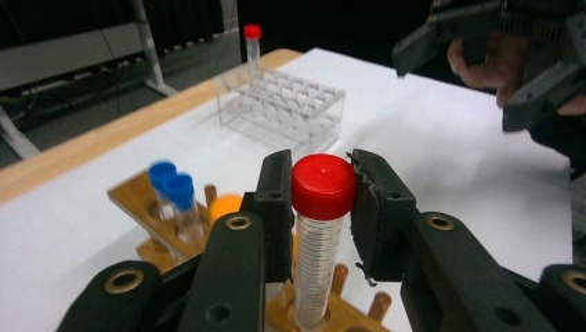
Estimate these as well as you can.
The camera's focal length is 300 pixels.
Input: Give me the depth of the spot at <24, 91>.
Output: It's roughly 67.1 inches from the lens.
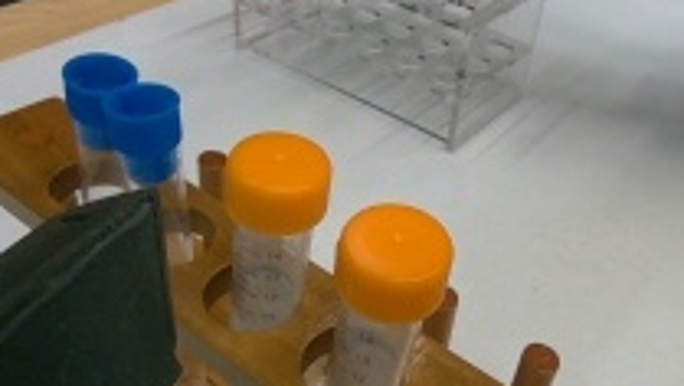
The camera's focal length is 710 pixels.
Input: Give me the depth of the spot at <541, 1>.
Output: It's roughly 14.5 inches from the lens.
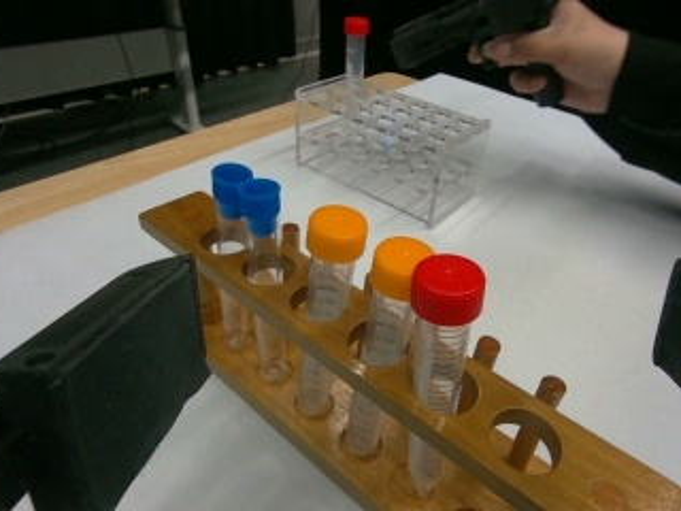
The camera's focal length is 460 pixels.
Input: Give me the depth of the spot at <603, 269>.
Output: It's roughly 13.4 inches from the lens.
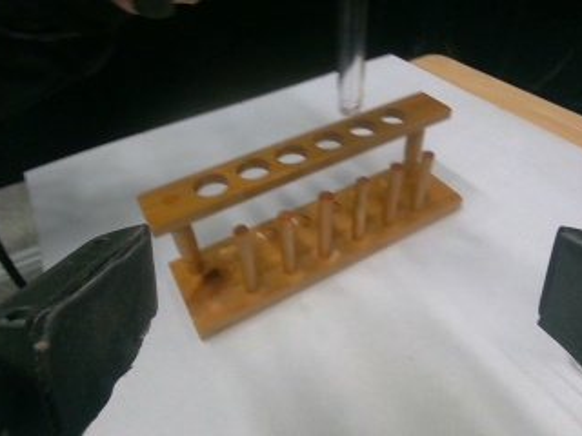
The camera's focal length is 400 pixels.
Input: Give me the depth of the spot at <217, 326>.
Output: It's roughly 10.5 inches from the lens.
